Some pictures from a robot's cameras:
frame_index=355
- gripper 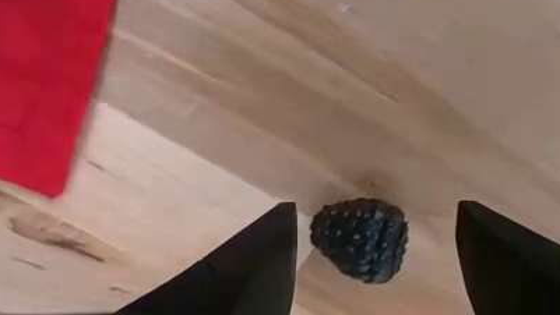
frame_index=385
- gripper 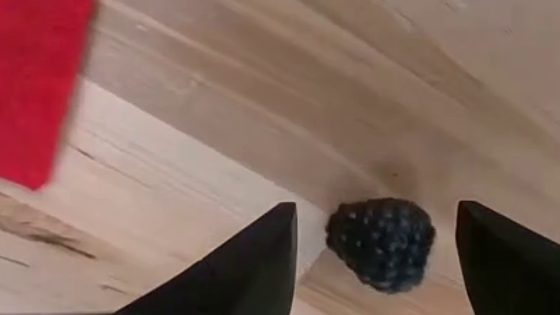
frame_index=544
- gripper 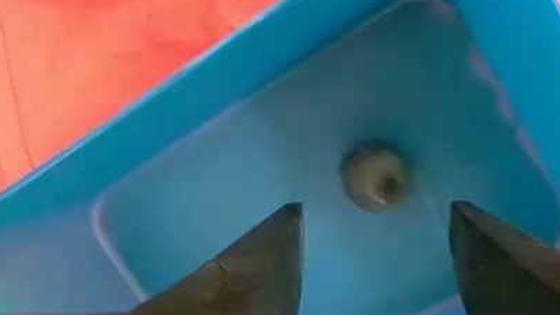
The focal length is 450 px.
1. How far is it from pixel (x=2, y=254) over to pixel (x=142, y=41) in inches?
About 3.4 inches.
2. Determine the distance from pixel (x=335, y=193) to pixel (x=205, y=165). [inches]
About 2.1 inches.
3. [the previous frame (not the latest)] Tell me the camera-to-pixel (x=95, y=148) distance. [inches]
About 4.9 inches.
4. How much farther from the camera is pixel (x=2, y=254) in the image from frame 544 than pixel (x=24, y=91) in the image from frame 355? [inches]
1.1 inches.
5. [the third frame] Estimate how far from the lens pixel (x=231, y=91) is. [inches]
About 6.0 inches.
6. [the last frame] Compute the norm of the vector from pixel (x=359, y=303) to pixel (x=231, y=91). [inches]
About 3.8 inches.
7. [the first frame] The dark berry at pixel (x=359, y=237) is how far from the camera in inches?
About 4.8 inches.
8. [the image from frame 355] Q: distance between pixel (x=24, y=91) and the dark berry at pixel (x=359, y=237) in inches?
About 4.0 inches.
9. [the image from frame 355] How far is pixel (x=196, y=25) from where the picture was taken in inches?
About 4.7 inches.
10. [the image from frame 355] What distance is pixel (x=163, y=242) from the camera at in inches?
About 5.8 inches.
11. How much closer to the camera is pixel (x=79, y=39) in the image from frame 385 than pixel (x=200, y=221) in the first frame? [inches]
1.2 inches.
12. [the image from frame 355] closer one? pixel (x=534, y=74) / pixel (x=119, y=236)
Pixel (x=534, y=74).
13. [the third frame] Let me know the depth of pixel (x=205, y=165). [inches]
About 7.2 inches.
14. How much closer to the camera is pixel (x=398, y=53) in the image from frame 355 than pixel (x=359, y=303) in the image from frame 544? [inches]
2.5 inches.
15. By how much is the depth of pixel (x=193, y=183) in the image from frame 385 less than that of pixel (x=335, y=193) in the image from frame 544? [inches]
1.8 inches.
